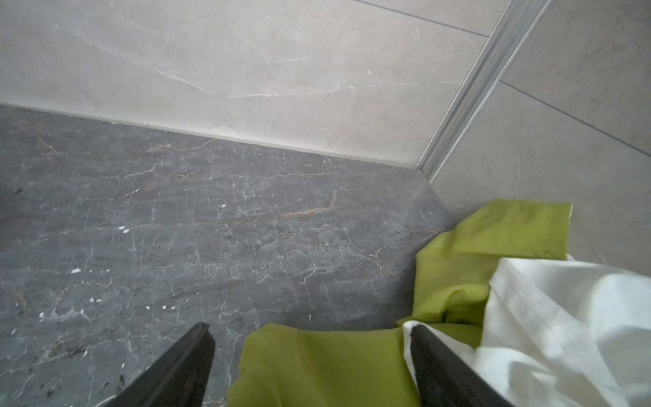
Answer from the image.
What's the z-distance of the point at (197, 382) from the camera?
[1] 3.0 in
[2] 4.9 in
[1]
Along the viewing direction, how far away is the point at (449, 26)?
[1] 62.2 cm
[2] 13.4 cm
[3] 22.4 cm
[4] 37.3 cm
[4]
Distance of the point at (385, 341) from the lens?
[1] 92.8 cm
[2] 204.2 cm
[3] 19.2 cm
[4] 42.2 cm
[3]
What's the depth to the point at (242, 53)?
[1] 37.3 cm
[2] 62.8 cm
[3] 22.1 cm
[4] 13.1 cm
[1]
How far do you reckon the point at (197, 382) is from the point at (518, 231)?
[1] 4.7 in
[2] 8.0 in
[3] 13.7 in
[3]
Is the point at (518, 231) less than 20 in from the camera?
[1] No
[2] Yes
[2]
